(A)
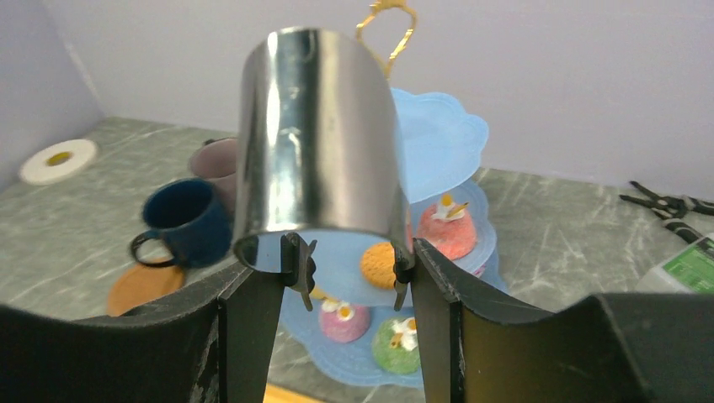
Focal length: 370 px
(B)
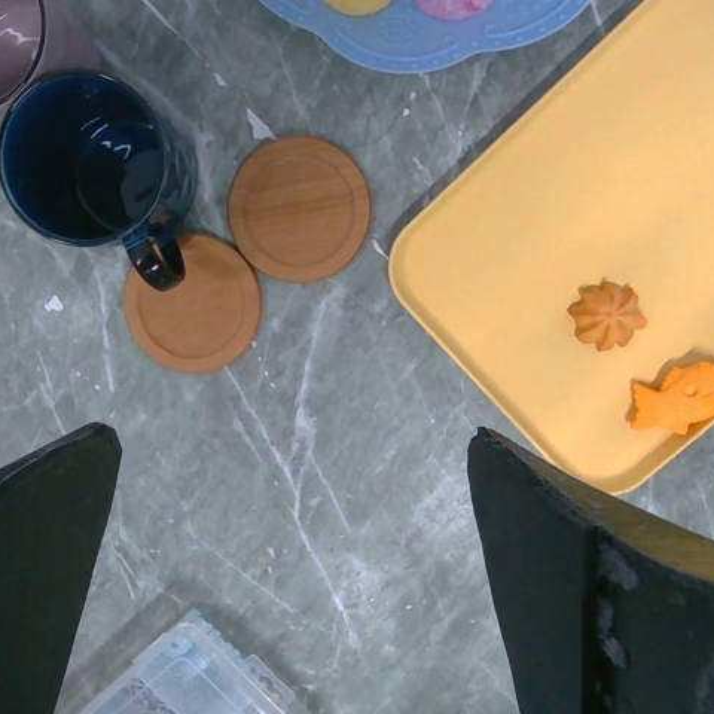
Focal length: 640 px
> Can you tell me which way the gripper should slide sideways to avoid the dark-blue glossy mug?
right
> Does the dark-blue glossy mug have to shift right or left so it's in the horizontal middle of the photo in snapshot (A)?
right
